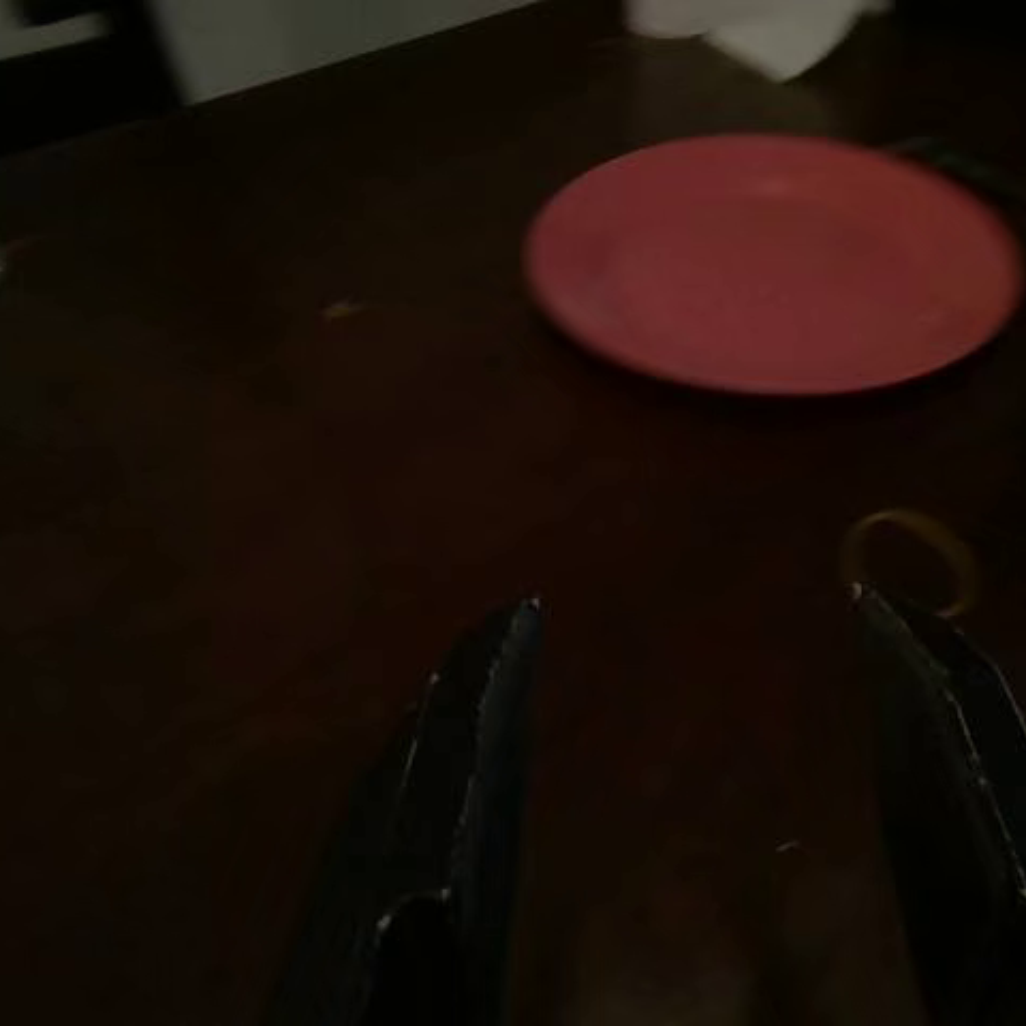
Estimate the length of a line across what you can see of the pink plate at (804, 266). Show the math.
Physical size ≈ 21.6 cm
Endpoints: (524, 266), (1024, 266)
Size in the image = 1024 - 524 = 500 px
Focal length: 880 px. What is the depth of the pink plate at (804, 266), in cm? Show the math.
Depth = focal length * physical size / size in the image = 880 * 21.6 / 500 = 38.0 cm
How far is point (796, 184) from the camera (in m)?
0.430
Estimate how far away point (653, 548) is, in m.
0.277
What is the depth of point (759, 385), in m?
0.316
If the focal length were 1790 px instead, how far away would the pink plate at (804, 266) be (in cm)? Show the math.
Depth = focal length * physical size / size in the image = 1790 * 21.6 / 500 = 77.3 cm
